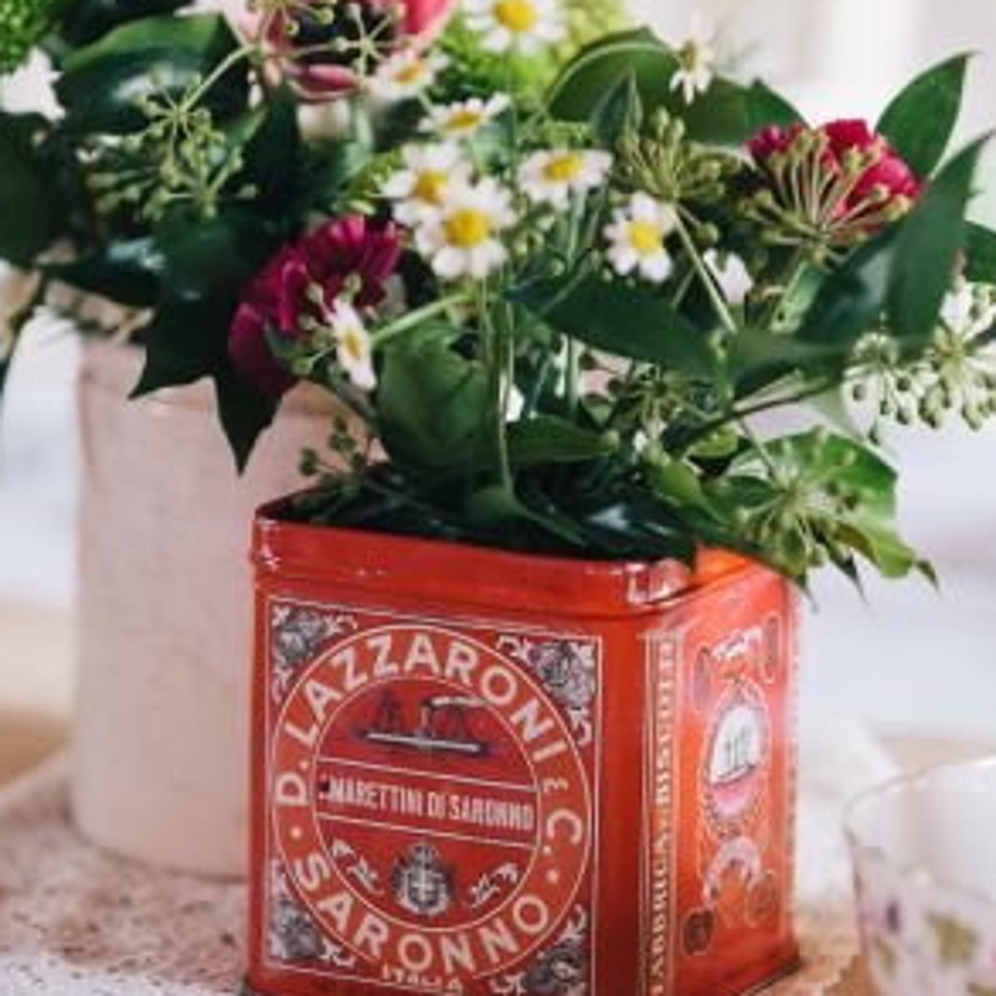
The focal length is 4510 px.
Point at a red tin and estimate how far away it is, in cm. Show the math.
Pixel: (514, 786)
Edges: (256, 725), (786, 848)
Apparent span = sqrt((786 - 256)^2 + (848 - 725)^2) = 544 px
Physical span ≈ 11.4 cm
Distance = focal length * physical span / apparent span = 4510 * 11.4 / 544 = 94.5 cm
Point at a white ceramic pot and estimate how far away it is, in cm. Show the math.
Pixel: (168, 616)
Edges: (161, 861), (175, 392)
Apparent span = sqrt((175 - 161)^2 + (861 - 392)^2) = 469 px
Physical span ≈ 11.1 cm
Distance = focal length * physical span / apparent span = 4510 * 11.1 / 469 = 106.7 cm
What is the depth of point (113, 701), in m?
1.083
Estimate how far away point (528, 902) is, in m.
0.940
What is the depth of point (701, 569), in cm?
94.6
